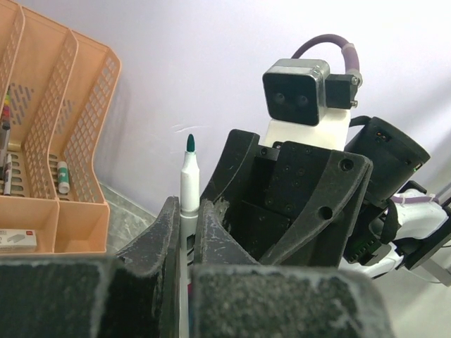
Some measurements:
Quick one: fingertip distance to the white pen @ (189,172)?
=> Around 0.032 m to the white pen @ (189,172).
